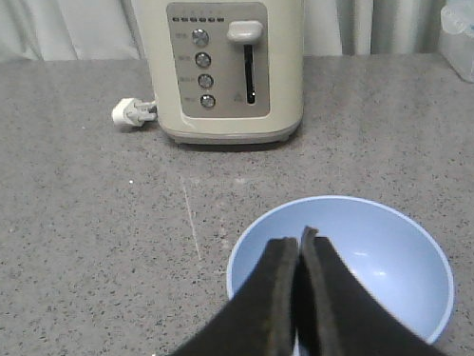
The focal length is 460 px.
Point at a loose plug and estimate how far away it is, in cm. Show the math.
Pixel: (130, 113)
Endpoints: (134, 98), (134, 128)
Size in the image = 128 - 98 = 30 px
Real size ≈ 3.3 cm
Distance = focal length * real size / size in the image = 460 * 3.3 / 30 = 50.6 cm
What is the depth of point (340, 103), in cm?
56.6
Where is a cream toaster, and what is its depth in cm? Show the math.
Pixel: (221, 49)
Endpoints: (144, 48), (302, 49)
Size in the image = sqrt((302 - 144)^2 + (49 - 48)^2) = 158 px
Real size ≈ 14.2 cm
Distance = focal length * real size / size in the image = 460 * 14.2 / 158 = 41.3 cm
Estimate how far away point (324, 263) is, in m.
0.10
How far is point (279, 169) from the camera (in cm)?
45.5
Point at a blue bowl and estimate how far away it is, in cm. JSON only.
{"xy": [391, 258], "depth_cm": 32.7}
